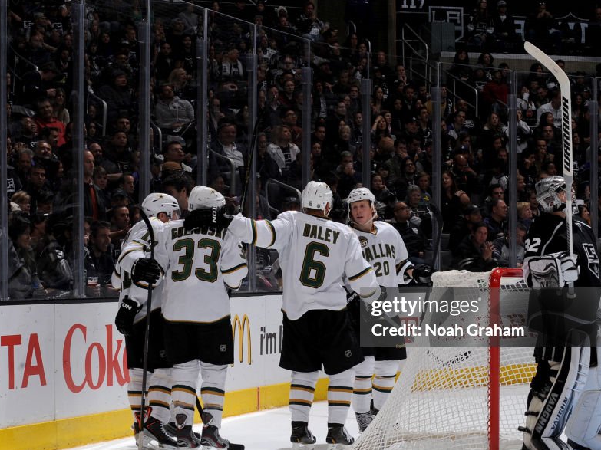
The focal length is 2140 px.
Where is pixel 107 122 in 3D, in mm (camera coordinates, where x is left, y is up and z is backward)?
(1111, 591, -12313)

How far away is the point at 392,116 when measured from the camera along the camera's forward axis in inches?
694

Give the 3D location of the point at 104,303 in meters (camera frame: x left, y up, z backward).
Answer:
(1.09, -0.44, -11.96)

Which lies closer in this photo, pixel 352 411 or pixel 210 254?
pixel 210 254

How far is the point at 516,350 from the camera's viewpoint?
11.7 meters

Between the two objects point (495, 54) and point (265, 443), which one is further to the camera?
point (495, 54)

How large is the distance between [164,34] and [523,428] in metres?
4.33

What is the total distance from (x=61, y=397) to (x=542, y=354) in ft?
8.64

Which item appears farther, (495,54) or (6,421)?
(495,54)

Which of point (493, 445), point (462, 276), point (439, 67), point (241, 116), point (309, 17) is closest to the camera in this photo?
point (493, 445)

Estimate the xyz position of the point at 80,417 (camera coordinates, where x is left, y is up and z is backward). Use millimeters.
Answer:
(1170, -1027, -11418)

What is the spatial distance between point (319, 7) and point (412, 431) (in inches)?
765

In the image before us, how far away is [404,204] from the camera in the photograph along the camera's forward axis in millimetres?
17320

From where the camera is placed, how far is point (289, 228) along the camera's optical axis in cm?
1096

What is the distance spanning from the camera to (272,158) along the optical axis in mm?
15274

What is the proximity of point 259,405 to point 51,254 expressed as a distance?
3.59m

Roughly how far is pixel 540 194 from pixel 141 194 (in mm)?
3345

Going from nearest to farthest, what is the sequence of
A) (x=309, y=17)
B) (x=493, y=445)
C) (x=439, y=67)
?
(x=493, y=445)
(x=439, y=67)
(x=309, y=17)

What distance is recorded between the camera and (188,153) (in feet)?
44.8

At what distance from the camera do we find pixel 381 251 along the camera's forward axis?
1240 centimetres

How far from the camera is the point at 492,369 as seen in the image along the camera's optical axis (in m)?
9.15

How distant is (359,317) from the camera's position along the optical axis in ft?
39.6

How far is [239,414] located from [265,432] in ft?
5.24
